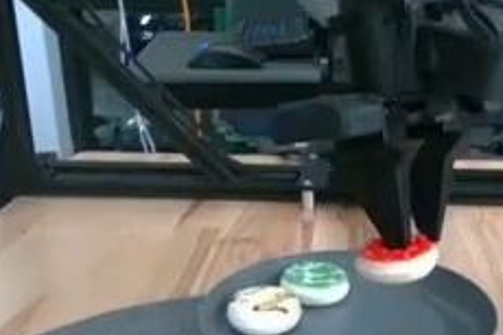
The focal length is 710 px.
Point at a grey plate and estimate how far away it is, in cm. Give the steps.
Position in the image: (427, 320)
Opposite edges: (202, 330), (495, 330)
Apparent span = 495 - 202 = 293 px
Real span ~ 18.8 cm
Depth = focal length * real span / apparent span = 710 * 18.8 / 293 = 45.6 cm
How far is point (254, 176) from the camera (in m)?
0.753
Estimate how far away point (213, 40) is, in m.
1.327
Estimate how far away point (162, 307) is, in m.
0.514
